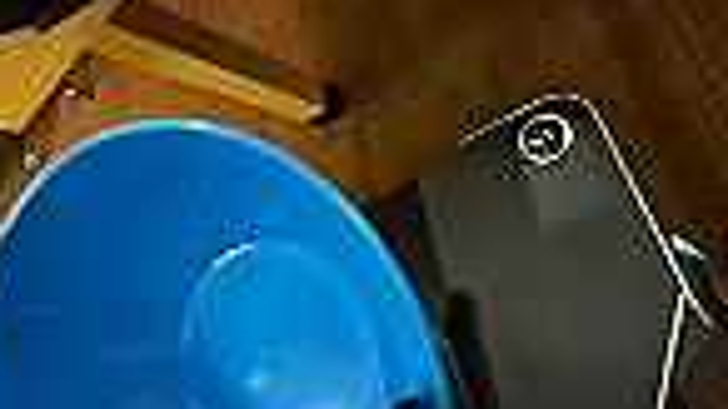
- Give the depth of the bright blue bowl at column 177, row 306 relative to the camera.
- ~19.2 cm
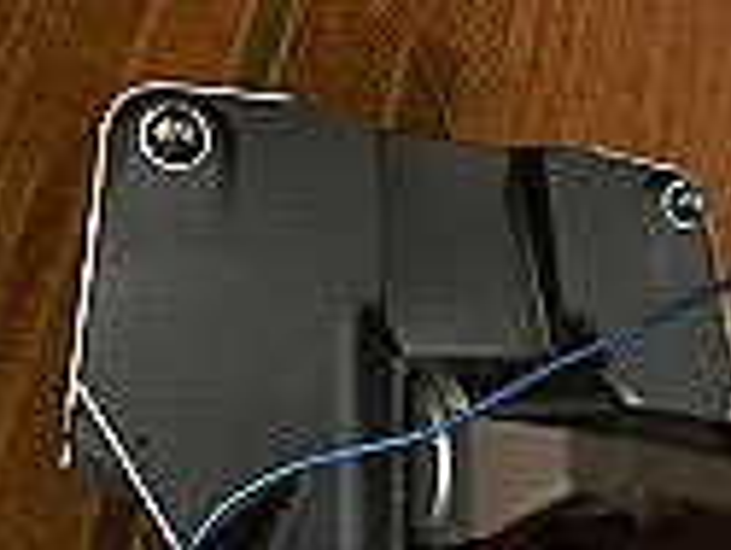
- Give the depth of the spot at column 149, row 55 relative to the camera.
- ~70.1 cm
